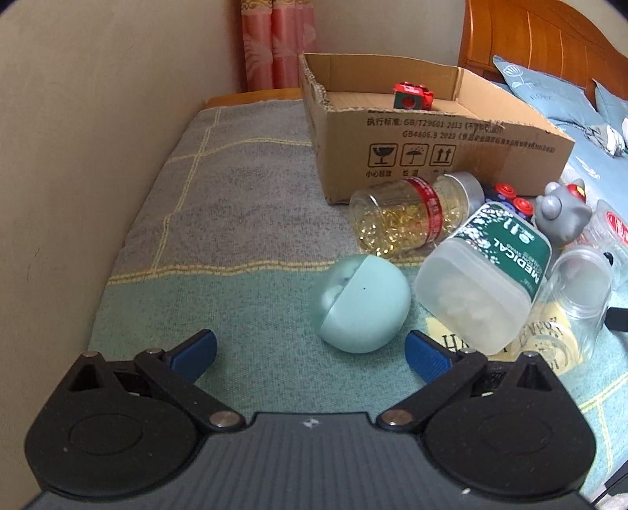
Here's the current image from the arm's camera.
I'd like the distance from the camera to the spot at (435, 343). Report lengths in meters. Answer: approximately 0.113m
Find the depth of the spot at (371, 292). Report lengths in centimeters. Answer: approximately 14.6cm
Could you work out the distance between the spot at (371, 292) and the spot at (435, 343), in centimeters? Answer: approximately 4.4cm
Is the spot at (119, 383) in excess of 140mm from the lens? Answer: no
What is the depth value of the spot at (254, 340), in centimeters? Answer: approximately 15.4cm
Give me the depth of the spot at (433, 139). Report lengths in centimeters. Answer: approximately 17.8cm
